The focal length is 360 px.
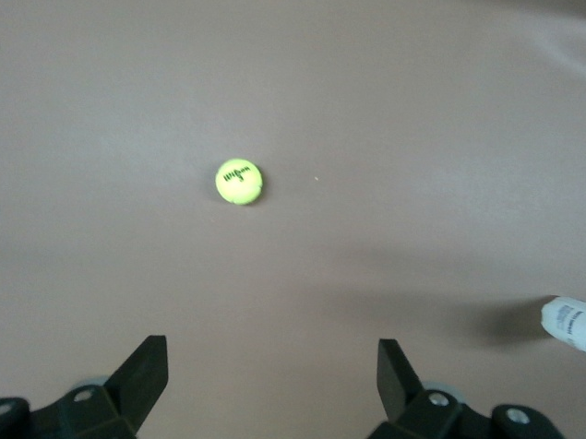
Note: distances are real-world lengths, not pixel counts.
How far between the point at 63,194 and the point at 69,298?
0.563 ft

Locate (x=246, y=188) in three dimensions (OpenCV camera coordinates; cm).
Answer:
(-6.8, -4.5, 52.7)

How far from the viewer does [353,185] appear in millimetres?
586

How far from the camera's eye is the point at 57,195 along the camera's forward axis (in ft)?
1.891

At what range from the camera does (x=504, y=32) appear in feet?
1.890

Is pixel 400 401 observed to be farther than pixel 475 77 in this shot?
No

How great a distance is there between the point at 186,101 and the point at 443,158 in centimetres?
42.6

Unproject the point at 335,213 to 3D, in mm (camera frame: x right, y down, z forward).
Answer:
(70, -10, 588)

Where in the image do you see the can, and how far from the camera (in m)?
[568,322], 0.538 m

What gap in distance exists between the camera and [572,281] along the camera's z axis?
0.607m

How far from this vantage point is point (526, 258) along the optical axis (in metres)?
0.602

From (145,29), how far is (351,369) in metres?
0.649

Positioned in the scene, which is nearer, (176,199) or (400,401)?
(400,401)

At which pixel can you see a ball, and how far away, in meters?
(238, 181), 0.521 meters

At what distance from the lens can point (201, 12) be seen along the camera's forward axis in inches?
22.18

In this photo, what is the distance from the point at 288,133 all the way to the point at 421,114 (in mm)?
219

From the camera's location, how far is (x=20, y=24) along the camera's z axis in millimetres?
559

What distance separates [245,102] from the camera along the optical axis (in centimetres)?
57.4
